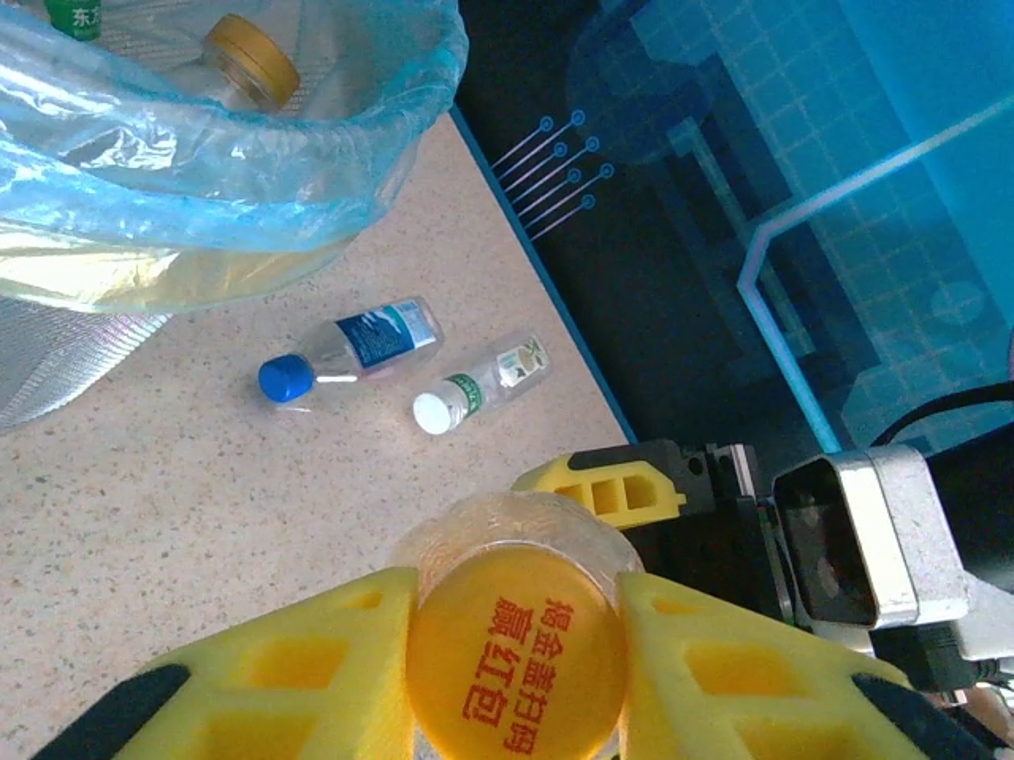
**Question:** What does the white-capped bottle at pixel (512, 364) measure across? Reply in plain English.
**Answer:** Roughly 1.6 inches.

